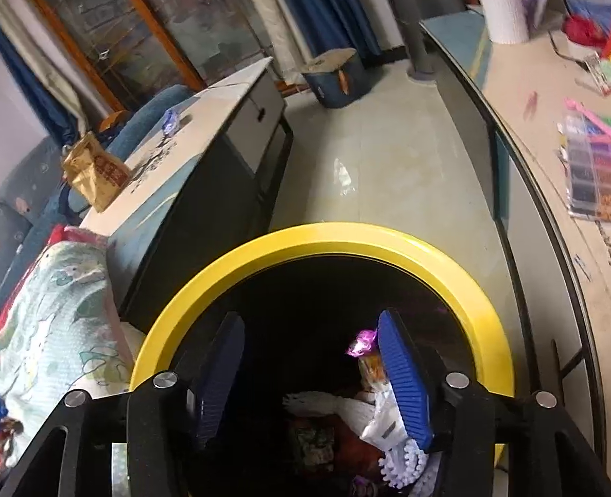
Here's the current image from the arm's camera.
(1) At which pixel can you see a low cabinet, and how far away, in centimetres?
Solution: 204,133, 92.0 cm
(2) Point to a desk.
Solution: 559,186
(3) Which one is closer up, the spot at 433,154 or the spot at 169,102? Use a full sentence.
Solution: From the camera's viewpoint, the closer of the spot at 433,154 and the spot at 169,102 is the spot at 433,154.
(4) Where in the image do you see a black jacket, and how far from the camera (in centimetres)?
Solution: This image doesn't seem to have a black jacket in it.
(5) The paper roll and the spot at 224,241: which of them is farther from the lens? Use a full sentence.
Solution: In this photo, of the paper roll and the spot at 224,241, the more distant one is the spot at 224,241.
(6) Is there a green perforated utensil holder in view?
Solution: No
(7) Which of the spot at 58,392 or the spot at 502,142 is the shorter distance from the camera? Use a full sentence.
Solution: Between the spot at 58,392 and the spot at 502,142, the one that comes first in depth is the spot at 58,392.
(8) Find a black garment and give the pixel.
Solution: I can't spot any black garment.
